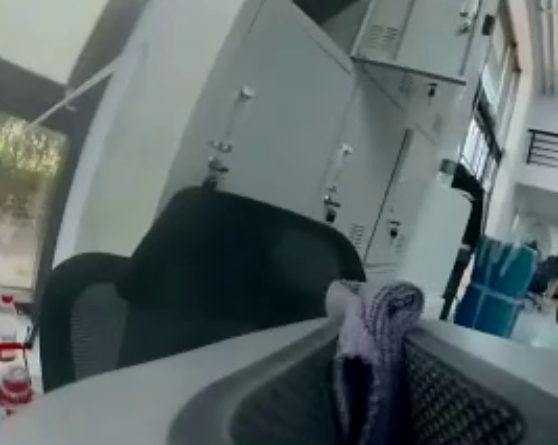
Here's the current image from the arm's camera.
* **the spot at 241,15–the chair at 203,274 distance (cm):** 38
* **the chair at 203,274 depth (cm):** 45
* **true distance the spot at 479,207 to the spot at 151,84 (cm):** 288
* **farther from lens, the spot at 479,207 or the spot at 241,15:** spot at 479,207
